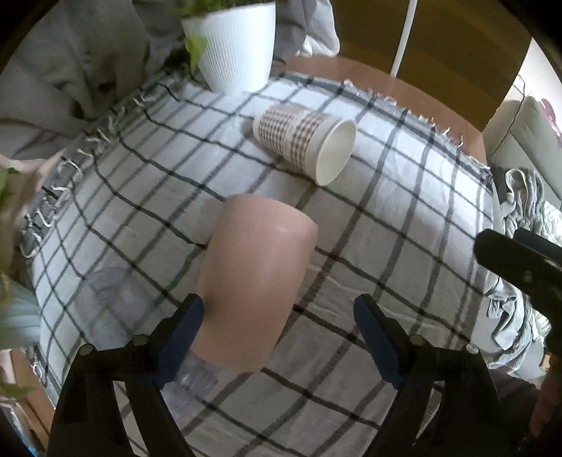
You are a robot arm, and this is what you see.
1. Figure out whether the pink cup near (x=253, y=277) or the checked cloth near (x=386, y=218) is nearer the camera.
the pink cup
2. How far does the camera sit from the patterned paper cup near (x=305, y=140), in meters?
0.171 meters
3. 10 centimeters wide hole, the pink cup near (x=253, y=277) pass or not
yes
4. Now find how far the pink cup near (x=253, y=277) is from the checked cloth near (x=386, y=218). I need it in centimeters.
15.6 centimeters
